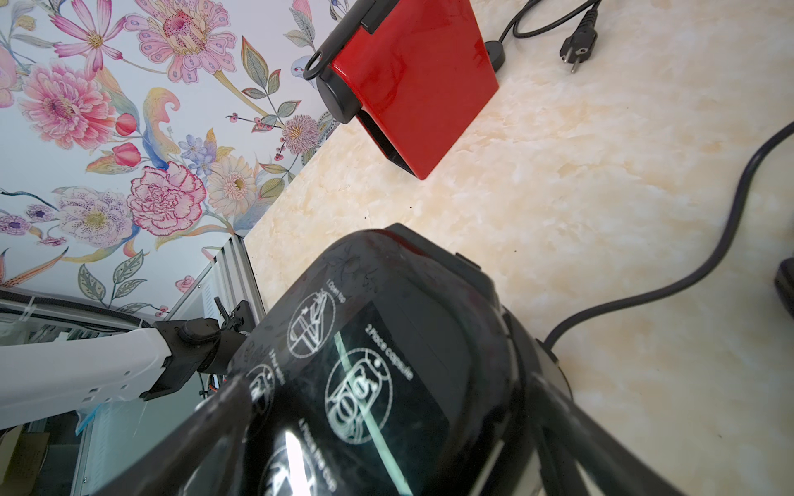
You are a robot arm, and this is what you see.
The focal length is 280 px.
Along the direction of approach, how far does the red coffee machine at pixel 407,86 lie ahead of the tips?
Approx. 0.331 meters.
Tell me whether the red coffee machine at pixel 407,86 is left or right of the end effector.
Right.
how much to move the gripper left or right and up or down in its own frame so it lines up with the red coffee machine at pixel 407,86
0.022 meters to the right, 0.091 meters up.
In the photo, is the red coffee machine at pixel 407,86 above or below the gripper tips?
Above.
